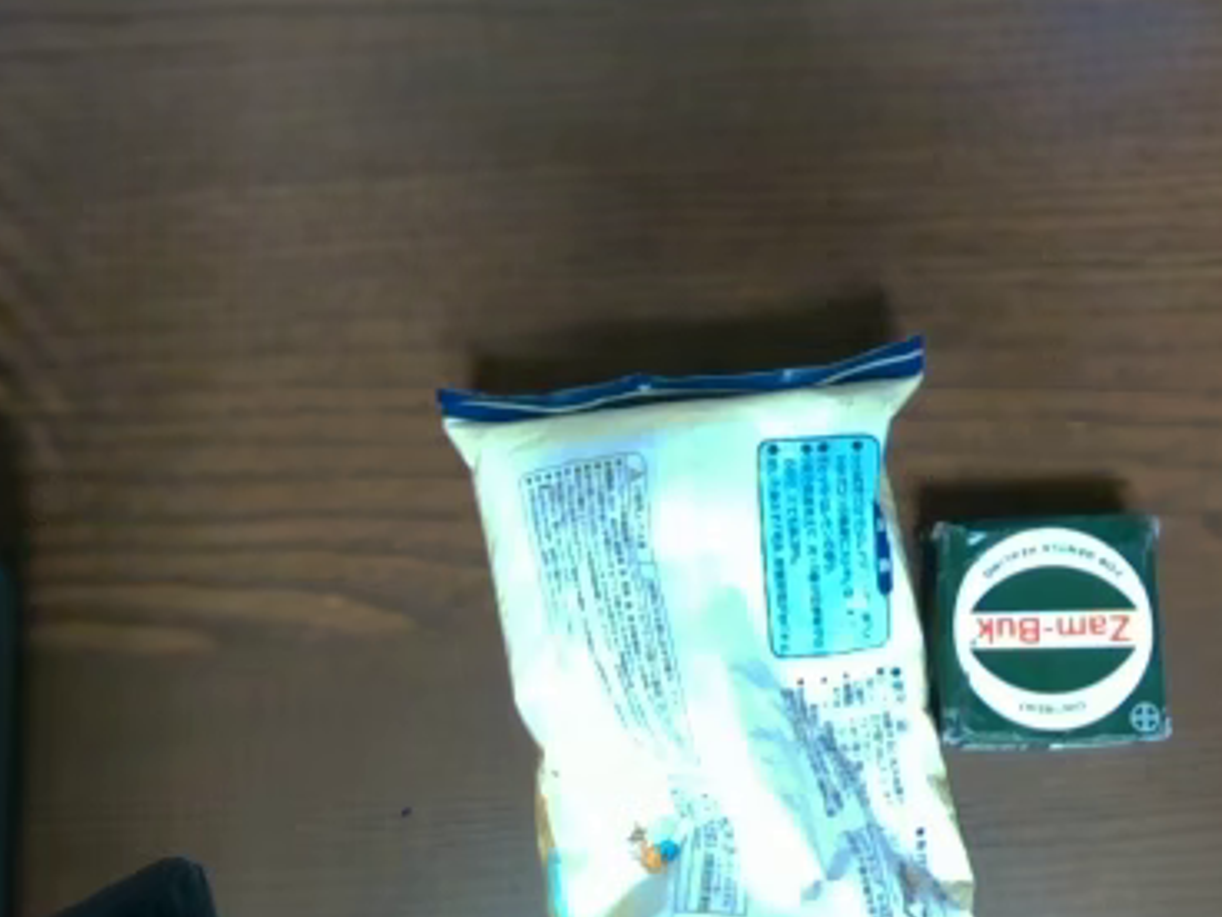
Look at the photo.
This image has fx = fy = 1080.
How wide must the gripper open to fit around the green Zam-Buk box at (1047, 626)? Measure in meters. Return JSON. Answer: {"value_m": 0.062}
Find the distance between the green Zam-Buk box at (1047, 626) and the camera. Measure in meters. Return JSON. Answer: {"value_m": 0.297}
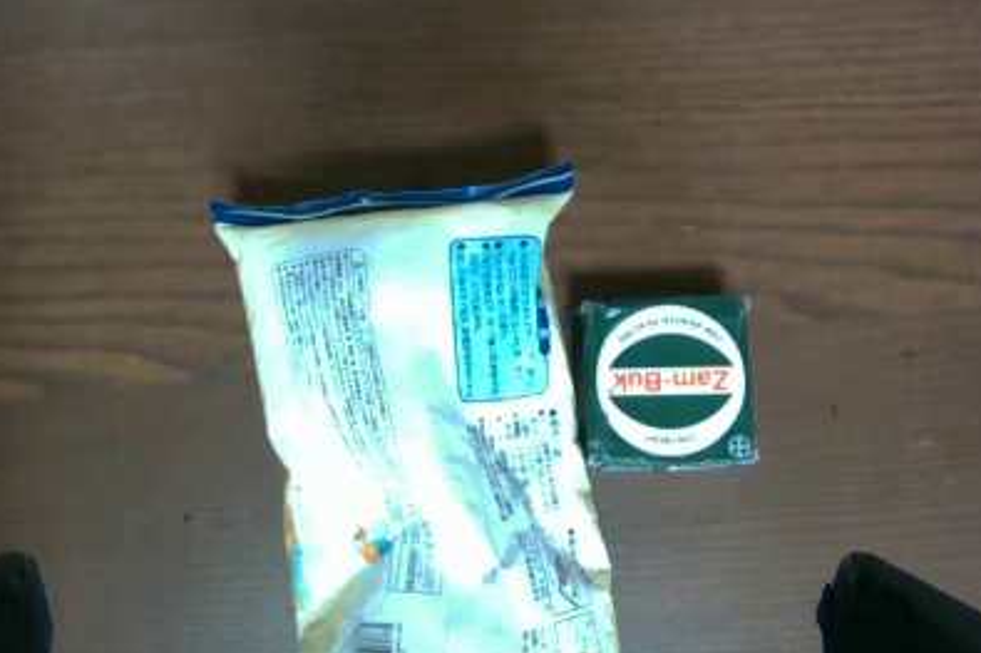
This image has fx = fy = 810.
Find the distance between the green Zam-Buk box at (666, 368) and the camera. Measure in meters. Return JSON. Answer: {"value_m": 0.298}
